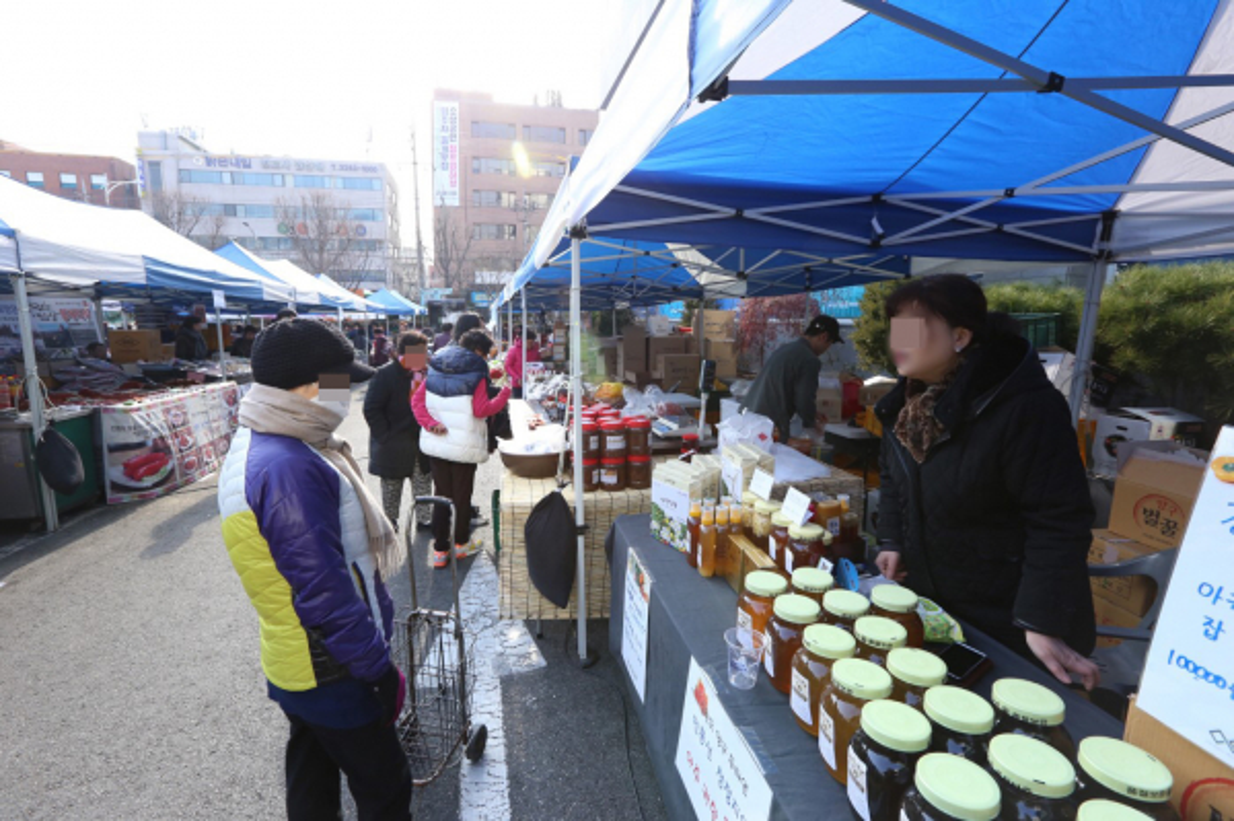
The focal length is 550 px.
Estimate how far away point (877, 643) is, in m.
1.254
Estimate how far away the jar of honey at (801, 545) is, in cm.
181.4
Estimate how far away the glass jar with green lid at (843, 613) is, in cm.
139.9
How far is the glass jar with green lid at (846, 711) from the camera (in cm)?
111.8
